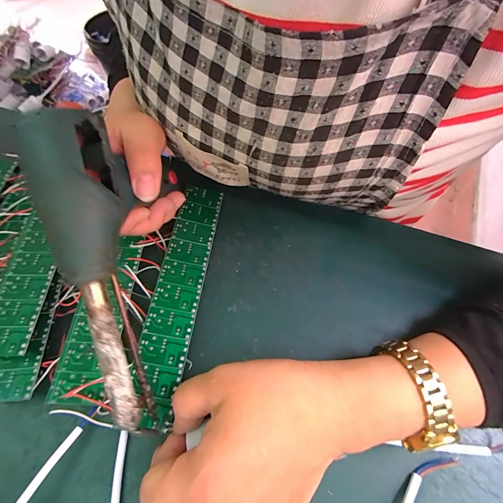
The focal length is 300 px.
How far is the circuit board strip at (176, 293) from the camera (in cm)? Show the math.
Edge pixels: (199, 187), (147, 424)
Physical span ≈ 19.5 cm
Apparent span = √((199 − 147)² + (424 − 187)²) = 243 px
Distance from the camera = focal length × physical span / apparent span = 300 × 19.5 / 243 = 24.1 cm
